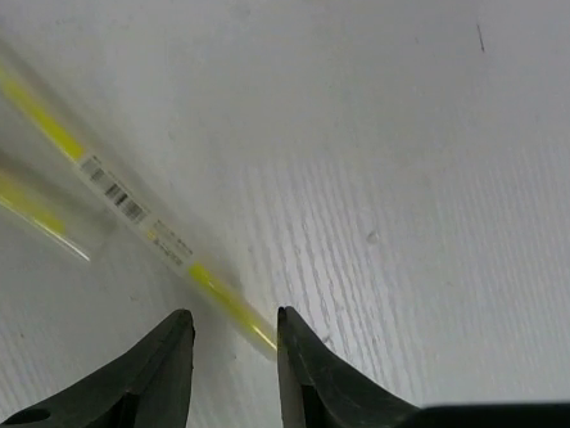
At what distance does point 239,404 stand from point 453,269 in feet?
0.309

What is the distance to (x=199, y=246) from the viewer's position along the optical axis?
6.76 inches

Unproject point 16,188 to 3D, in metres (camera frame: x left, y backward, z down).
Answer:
(0.085, -0.157, -0.008)

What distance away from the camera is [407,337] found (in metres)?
0.190

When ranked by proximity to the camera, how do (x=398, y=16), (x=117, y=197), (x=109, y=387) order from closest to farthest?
(x=109, y=387) → (x=117, y=197) → (x=398, y=16)

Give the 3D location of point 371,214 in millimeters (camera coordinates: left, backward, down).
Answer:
(-31, -186, 0)

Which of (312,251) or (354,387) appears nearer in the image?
(354,387)

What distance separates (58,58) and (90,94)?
15 mm

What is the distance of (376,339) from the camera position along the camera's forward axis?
188mm

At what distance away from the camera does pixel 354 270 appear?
185 mm

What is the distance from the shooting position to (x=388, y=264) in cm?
18.8

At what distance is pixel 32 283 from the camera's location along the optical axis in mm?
160

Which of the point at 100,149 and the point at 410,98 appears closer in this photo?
the point at 100,149

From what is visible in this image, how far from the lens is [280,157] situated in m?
0.178

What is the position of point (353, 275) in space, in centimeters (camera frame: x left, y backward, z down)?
(-2.5, -18.5, 2.2)

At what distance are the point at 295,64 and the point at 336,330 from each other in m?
0.095

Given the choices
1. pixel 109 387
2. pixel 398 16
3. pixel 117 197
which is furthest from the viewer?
pixel 398 16

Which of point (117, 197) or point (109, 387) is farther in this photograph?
point (117, 197)

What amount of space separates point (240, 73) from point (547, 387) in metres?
0.171

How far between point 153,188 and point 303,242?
0.055 m

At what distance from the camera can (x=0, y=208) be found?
0.157 m

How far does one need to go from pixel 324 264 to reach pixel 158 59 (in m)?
0.089

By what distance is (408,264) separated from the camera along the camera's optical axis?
0.622 feet
